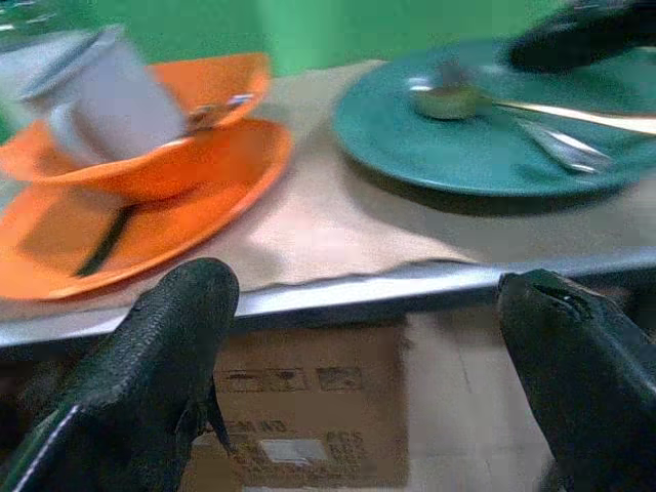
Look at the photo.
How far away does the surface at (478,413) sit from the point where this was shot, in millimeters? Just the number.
805
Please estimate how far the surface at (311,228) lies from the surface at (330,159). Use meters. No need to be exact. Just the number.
0.07
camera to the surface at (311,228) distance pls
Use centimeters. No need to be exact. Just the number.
25
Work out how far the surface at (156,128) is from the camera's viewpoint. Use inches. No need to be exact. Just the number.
11
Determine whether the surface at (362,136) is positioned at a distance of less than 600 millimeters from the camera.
yes
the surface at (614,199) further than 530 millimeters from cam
no
